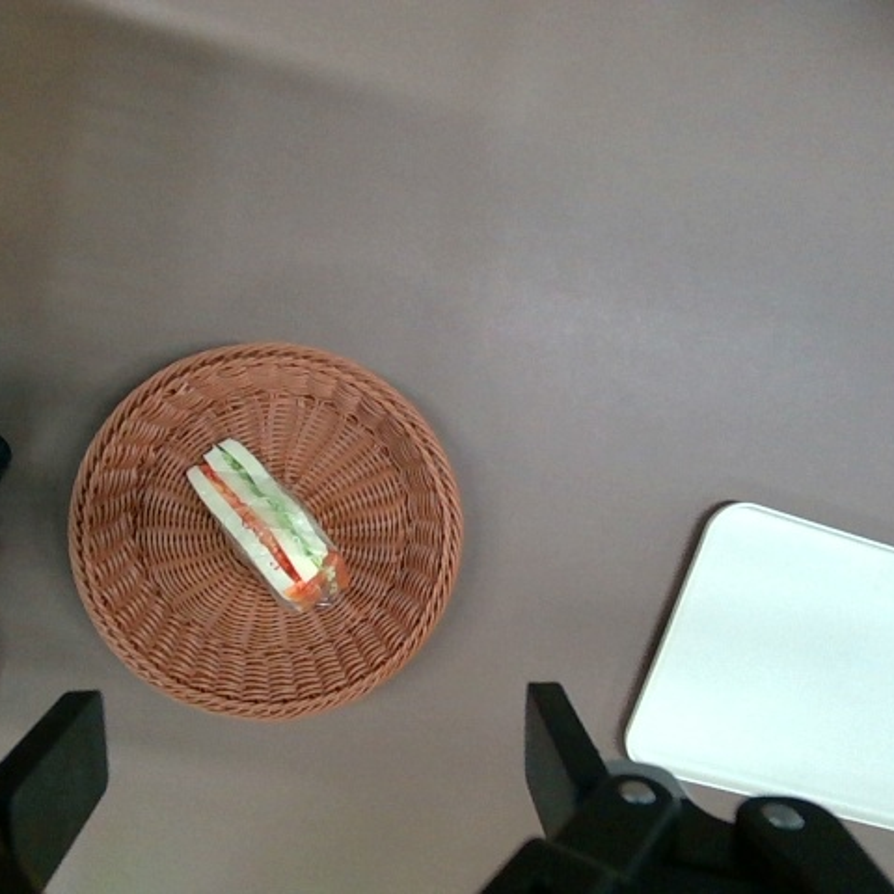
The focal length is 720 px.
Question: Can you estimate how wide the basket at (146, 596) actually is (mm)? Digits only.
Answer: 294

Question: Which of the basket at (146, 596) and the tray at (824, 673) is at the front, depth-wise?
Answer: basket

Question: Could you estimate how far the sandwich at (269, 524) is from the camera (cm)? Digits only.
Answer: 51

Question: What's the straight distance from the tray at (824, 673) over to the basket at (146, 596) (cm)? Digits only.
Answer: 61

